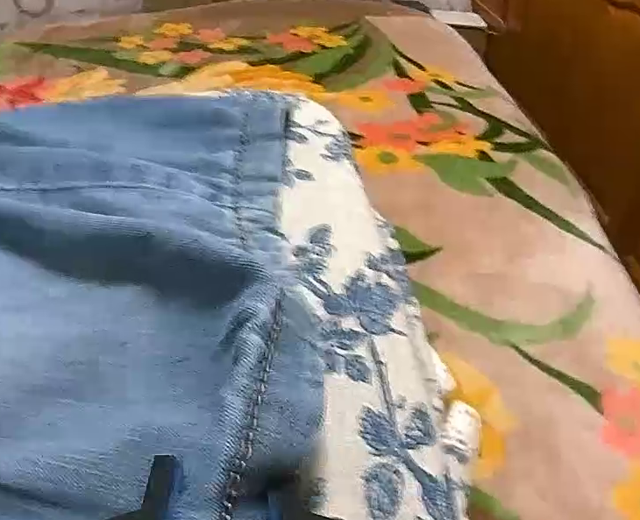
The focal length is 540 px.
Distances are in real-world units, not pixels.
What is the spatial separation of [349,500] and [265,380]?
1.33 inches

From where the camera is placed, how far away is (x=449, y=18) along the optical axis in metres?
1.720

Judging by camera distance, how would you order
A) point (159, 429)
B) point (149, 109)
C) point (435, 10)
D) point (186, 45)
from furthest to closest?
point (435, 10) → point (186, 45) → point (149, 109) → point (159, 429)

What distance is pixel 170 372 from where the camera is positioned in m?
0.138

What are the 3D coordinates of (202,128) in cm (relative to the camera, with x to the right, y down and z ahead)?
(-4.7, -5.6, 22.0)

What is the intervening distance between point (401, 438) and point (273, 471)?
0.125 ft

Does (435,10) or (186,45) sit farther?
(435,10)

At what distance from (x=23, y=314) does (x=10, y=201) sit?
0.053 m

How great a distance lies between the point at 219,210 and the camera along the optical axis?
181mm

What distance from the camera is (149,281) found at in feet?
0.523

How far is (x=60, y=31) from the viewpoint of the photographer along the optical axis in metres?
1.104

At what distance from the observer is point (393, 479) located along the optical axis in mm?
123

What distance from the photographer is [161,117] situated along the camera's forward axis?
223 mm

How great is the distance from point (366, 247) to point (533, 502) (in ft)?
1.076

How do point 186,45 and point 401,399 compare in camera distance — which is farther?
point 186,45

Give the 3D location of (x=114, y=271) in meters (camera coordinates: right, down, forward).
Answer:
(-0.064, 0.003, 0.162)

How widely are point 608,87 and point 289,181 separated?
1.282 meters

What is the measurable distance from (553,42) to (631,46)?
34.7 cm

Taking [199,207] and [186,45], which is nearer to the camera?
[199,207]

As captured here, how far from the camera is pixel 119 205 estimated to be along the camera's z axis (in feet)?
0.575

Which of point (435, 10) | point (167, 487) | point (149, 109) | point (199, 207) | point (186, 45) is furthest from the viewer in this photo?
point (435, 10)

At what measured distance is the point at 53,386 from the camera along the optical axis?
0.132 metres

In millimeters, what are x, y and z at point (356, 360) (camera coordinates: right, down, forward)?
(10, 27, 147)
